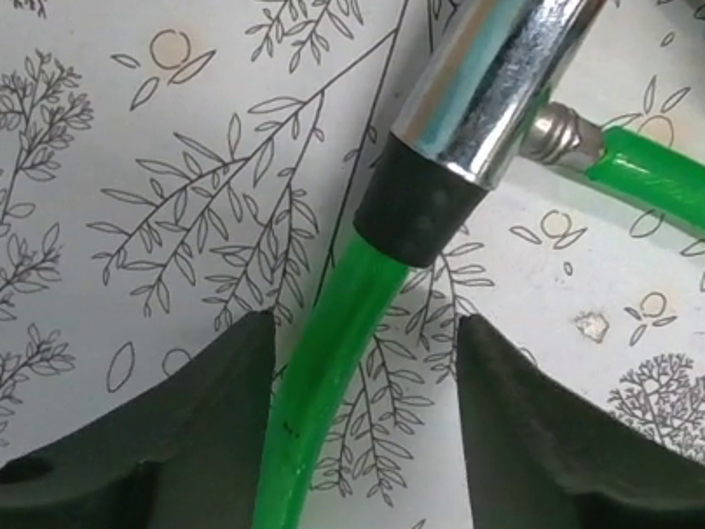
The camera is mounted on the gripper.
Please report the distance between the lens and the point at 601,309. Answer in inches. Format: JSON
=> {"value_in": 6.2}
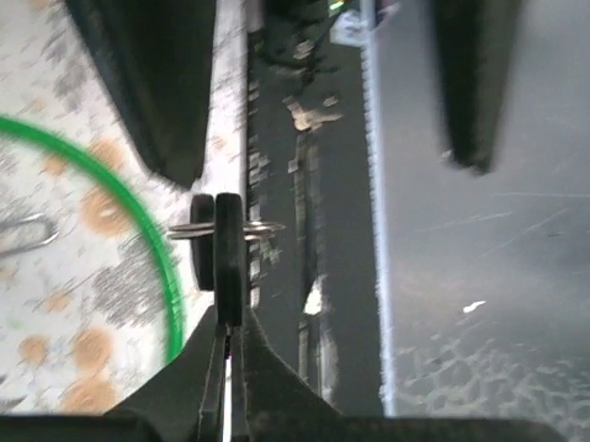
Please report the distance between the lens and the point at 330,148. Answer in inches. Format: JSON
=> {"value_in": 19.4}
